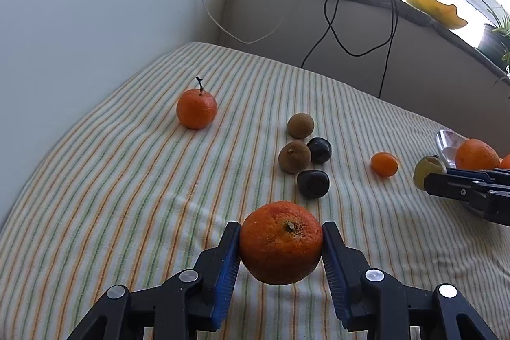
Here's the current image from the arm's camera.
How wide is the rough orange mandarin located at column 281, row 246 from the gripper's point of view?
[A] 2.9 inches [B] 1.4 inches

[B] 1.4 inches

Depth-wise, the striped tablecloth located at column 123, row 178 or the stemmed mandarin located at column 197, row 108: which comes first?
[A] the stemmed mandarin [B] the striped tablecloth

[B] the striped tablecloth

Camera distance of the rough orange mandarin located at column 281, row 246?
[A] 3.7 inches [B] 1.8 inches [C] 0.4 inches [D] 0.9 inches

[A] 3.7 inches

